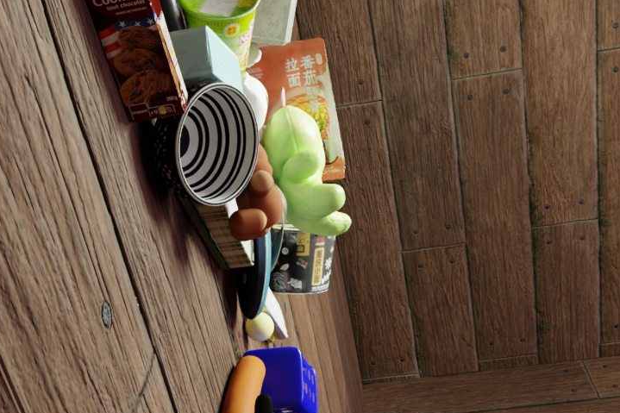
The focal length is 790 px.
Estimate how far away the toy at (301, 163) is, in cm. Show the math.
Edge pixels: (281, 91), (328, 236)
True span: about 21.8 cm
Apparent span = sqrt((328 - 281)^2 + (236 - 91)^2) = 152 px
Depth = focal length * true span / apparent span = 790 * 21.8 / 152 = 113.3 cm
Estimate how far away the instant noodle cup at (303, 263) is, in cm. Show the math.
Edge pixels: (290, 224), (275, 292)
True span: about 11.8 cm
Apparent span = sqrt((290 - 275)^2 + (292 - 224)^2) = 70 px
Depth = focal length * true span / apparent span = 790 * 11.8 / 70 = 133.2 cm
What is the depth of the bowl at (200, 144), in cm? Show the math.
Edge pixels: (210, 82), (210, 206)
True span: about 12.3 cm
Apparent span = 206 - 82 = 124 px
Depth = focal length * true span / apparent span = 790 * 12.3 / 124 = 78.4 cm
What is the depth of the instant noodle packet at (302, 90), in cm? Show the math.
Edge pixels: (299, 40), (324, 181)
True span: about 22.7 cm
Apparent span = sqrt((324 - 299)^2 + (181 - 40)^2) = 143 px
Depth = focal length * true span / apparent span = 790 * 22.7 / 143 = 125.4 cm
